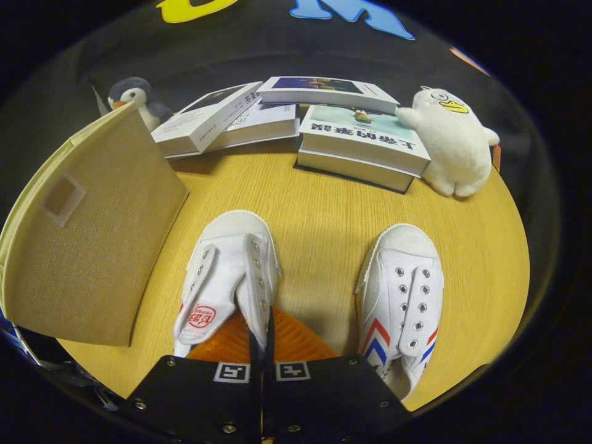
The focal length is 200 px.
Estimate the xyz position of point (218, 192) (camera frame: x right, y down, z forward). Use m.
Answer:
(-0.111, -0.050, 0.277)

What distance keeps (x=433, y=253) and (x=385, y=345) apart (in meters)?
0.105

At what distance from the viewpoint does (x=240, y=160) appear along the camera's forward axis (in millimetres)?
318

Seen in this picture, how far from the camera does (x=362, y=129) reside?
0.231m

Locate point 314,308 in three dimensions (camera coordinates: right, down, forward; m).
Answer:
(0.021, 0.096, 0.181)

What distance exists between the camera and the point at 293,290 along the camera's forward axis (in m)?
0.193

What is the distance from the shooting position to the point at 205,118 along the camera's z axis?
23.9cm

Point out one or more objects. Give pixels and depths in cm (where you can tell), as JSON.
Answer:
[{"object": "beige fabric storage box", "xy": [90, 234], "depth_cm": 10.3}, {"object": "white duck plush", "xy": [451, 148]}, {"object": "penguin plush", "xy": [139, 98], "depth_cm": 23.1}, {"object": "wooden table", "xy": [318, 203], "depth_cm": 25.5}]

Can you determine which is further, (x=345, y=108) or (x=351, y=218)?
(x=345, y=108)

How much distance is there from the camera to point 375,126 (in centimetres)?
24.0

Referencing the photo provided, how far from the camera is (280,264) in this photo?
0.209 m

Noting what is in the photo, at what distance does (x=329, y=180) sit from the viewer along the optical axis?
0.278 metres

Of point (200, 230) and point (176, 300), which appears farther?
point (200, 230)

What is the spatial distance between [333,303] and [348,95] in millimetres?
334

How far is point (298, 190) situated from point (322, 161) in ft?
0.185

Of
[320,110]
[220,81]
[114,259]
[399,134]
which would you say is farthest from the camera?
[220,81]

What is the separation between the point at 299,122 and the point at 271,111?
59 mm

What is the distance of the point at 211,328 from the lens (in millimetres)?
93
